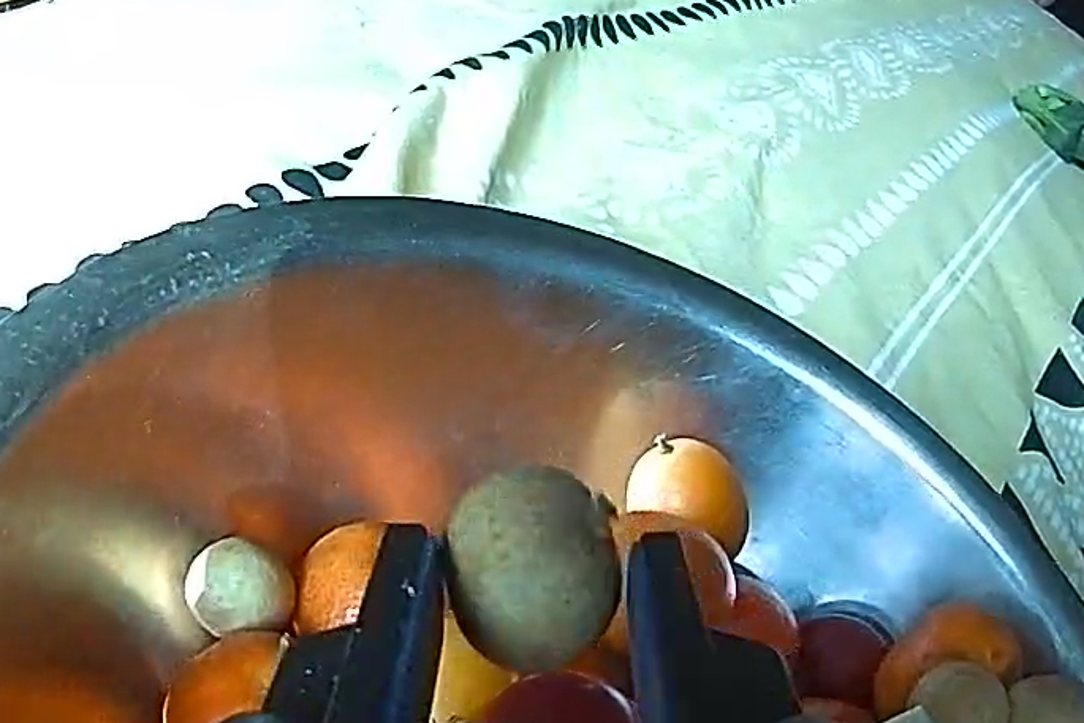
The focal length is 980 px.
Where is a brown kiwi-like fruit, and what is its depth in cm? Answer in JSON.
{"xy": [527, 540], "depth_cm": 10.9}
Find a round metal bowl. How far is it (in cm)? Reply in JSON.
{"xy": [272, 375], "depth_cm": 19.4}
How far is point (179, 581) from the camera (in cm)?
18.0
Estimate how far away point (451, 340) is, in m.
0.226
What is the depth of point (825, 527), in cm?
25.6
